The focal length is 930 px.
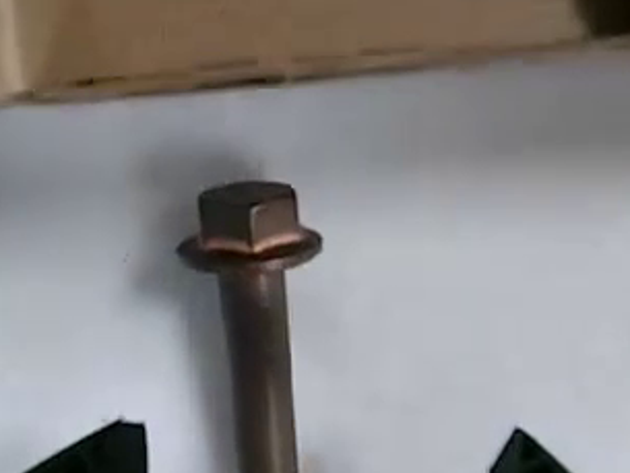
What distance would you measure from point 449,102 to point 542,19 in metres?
0.017

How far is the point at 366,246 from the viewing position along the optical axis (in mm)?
147

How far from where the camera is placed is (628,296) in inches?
6.03

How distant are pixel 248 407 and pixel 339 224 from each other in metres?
0.032

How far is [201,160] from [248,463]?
0.047 meters

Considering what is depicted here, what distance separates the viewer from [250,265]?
5.10 inches

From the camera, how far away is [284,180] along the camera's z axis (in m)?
0.144

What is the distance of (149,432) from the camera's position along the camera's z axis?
0.147 m

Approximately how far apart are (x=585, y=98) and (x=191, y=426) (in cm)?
7.8

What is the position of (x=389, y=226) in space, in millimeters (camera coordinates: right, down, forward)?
(11, -1, 147)

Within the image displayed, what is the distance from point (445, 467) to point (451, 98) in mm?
59

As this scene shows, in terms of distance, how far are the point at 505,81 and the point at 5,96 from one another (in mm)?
81

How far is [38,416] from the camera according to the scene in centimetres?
14.4

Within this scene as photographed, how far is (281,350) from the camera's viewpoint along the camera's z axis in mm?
137

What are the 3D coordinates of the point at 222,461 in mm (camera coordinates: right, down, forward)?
(-15, 37, 149)

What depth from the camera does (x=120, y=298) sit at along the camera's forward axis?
0.470ft

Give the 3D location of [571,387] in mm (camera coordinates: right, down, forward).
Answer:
(41, 24, 154)

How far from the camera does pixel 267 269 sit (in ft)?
0.432
